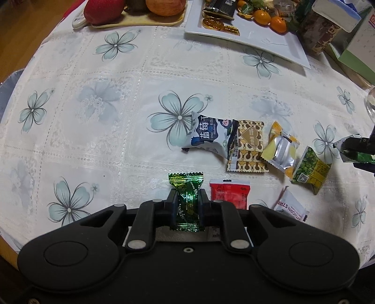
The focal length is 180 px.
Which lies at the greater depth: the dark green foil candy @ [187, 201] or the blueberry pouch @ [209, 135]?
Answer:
That's the blueberry pouch.
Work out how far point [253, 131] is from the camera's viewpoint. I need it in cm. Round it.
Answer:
It's roughly 20 cm from the lens.
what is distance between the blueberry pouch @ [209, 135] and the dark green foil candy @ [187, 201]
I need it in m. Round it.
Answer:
I get 0.07 m.
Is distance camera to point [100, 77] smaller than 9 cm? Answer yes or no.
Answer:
no
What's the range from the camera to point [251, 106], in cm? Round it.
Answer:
Depth: 23 cm.
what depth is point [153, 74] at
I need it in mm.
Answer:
That's 226 mm.
